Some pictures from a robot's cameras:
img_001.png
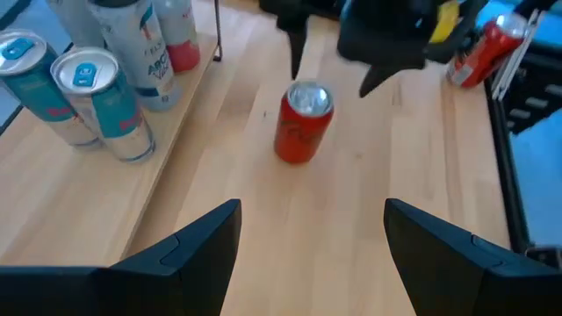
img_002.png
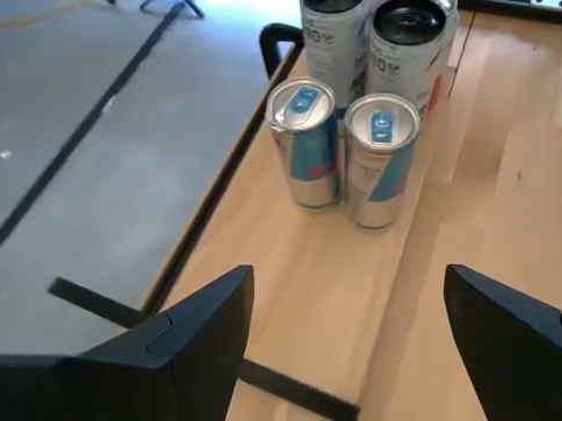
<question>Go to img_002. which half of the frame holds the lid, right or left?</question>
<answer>right</answer>
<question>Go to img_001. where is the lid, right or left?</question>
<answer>left</answer>
